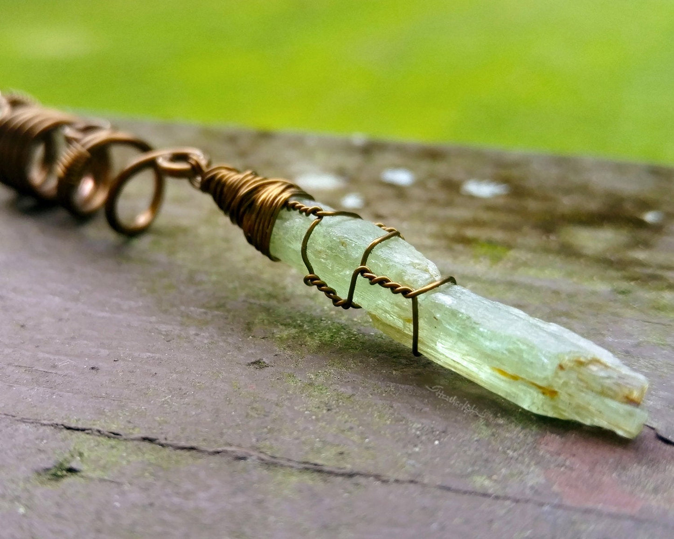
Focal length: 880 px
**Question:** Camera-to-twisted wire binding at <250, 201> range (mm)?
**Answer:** 90 mm

